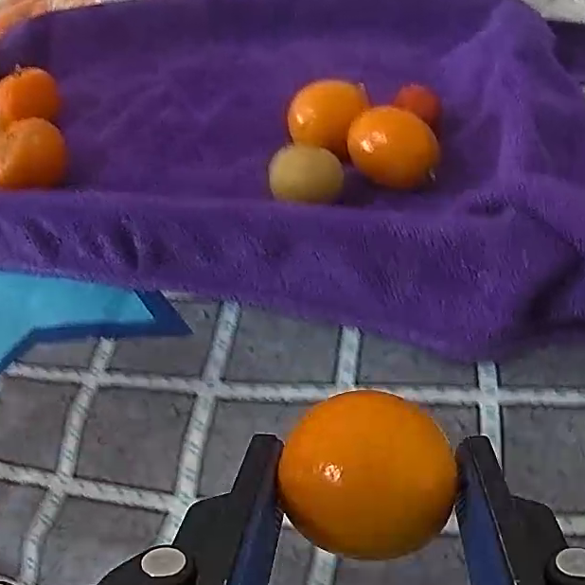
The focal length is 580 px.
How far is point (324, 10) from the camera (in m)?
0.310
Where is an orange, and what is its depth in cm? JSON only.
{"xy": [366, 477], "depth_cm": 9.8}
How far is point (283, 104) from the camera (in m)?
0.273
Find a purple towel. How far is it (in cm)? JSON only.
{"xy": [524, 246], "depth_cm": 15.7}
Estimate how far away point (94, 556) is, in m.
0.138
